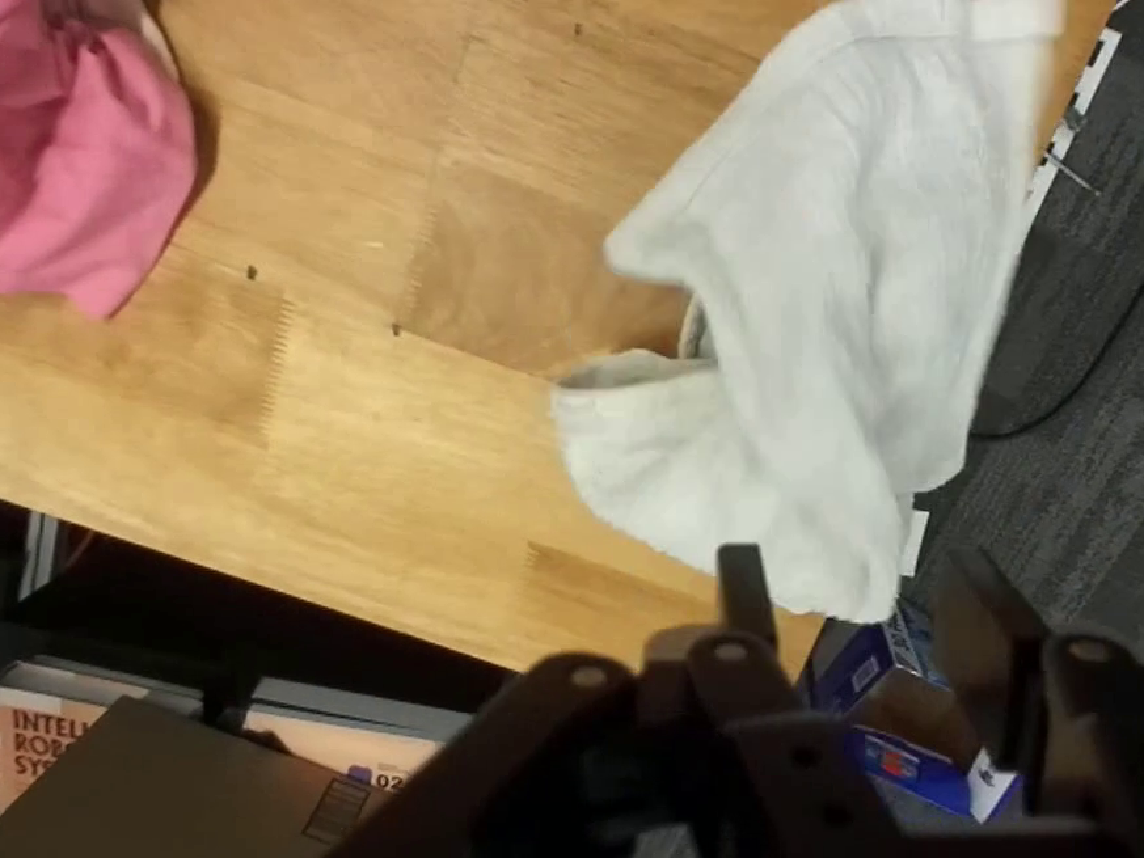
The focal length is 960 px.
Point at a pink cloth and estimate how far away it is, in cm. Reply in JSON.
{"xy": [15, 119], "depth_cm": 35.4}
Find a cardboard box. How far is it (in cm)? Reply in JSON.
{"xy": [178, 820], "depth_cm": 82.1}
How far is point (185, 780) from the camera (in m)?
0.860
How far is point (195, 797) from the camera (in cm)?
85.0
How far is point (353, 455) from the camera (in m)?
0.448
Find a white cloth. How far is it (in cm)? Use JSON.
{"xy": [830, 218], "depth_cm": 36.2}
